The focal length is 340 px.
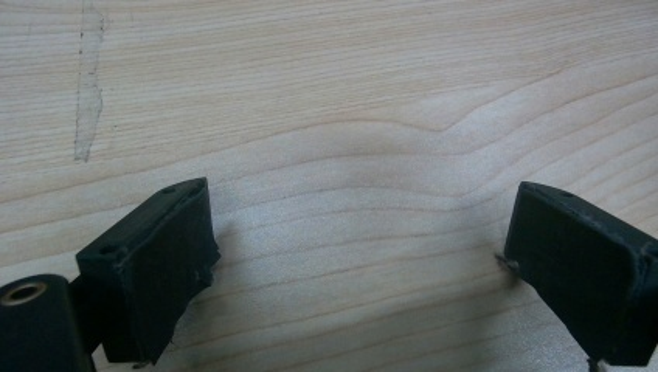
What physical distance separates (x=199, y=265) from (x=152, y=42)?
0.104m

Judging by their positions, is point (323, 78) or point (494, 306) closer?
point (494, 306)

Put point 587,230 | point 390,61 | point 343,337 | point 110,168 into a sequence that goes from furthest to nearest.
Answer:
point 390,61 → point 110,168 → point 343,337 → point 587,230

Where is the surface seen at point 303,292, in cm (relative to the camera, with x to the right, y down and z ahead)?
(-0.7, 3.0, 9.5)

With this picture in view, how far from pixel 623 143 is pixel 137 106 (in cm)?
17.3

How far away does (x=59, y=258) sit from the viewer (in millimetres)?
98

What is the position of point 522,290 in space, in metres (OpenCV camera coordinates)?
(0.055, 0.030, 0.095)

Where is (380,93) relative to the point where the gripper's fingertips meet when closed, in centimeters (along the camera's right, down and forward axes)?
(1.0, -4.2, 1.2)

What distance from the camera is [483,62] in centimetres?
13.2

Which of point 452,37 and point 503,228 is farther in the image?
point 452,37

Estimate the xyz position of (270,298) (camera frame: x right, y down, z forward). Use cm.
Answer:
(-1.6, 3.1, 9.4)

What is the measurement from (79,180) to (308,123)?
0.077 metres

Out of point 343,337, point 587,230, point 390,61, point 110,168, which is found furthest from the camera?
point 390,61

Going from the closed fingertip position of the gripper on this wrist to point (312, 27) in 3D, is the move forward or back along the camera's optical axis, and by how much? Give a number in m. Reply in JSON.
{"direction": "forward", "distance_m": 0.027}

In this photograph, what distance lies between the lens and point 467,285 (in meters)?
0.096

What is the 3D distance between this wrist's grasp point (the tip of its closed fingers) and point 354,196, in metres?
0.008

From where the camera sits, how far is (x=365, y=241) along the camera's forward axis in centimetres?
10.1

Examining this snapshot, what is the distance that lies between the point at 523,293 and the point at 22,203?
0.506 ft

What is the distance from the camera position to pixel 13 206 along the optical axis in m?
0.105

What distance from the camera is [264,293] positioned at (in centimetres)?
9.4

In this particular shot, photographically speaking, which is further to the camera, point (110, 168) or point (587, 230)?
point (110, 168)

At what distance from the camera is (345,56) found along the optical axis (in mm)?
134

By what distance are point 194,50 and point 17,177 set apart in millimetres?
75

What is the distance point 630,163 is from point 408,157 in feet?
0.245

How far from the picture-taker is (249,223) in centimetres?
10.3

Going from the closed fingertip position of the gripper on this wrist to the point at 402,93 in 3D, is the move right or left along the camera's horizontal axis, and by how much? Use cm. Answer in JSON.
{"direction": "right", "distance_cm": 1.8}

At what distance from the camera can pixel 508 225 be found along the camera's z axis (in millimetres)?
104
